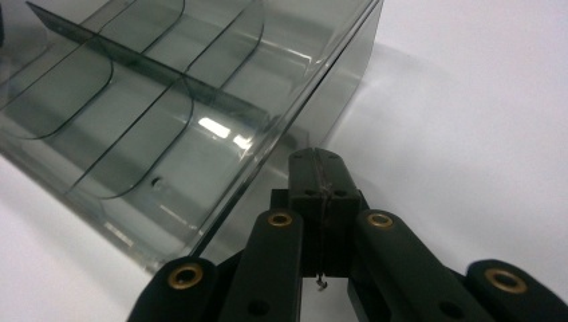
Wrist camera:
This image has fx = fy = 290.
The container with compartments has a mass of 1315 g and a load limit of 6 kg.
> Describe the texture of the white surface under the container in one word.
Smooth
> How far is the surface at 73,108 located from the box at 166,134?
5.7 cm
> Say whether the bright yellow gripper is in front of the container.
The gripper is black, not yellow.
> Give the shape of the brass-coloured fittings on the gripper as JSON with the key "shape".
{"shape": "round"}
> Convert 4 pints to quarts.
2 quarts
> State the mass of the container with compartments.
The container has a mass of 1315 g.
